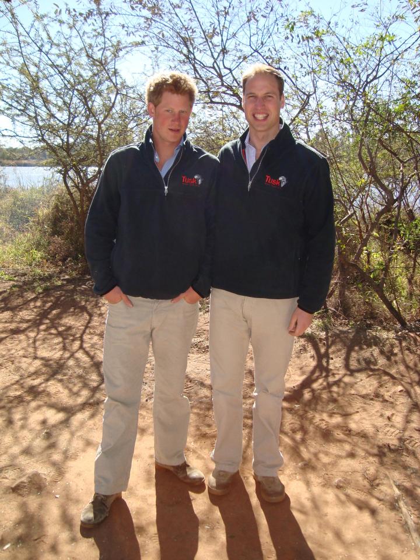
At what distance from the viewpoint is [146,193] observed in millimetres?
2346

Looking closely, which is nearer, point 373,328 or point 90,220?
point 90,220

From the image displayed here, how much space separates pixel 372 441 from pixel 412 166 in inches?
128

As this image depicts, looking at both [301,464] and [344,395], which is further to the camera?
[344,395]

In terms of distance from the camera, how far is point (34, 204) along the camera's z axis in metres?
10.1

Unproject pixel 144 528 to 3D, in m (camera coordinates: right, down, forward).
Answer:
(-0.33, 1.27, 2.40)

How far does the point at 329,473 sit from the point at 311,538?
1.88ft

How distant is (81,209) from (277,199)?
5818 millimetres

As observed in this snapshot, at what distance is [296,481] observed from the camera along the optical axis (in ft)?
9.23

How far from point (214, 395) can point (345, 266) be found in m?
3.33

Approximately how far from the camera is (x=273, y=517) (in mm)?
2504

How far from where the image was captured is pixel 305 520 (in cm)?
249

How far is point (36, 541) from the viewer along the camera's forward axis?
90.4 inches

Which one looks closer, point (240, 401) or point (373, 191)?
point (240, 401)

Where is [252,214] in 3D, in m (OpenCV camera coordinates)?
(0.22, -0.33, 2.40)

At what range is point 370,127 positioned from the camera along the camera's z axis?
15.6 ft

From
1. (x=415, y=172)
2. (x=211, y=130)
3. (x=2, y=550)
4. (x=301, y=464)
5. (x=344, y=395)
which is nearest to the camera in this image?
(x=2, y=550)

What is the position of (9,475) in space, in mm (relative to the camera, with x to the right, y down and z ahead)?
(-1187, 1156, 2785)

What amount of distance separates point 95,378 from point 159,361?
5.63 feet

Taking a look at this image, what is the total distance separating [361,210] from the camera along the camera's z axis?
17.5 ft

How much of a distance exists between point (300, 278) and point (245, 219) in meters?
0.43

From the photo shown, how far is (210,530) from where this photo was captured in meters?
2.41

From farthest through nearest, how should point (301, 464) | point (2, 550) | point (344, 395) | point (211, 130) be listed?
point (211, 130) > point (344, 395) > point (301, 464) > point (2, 550)
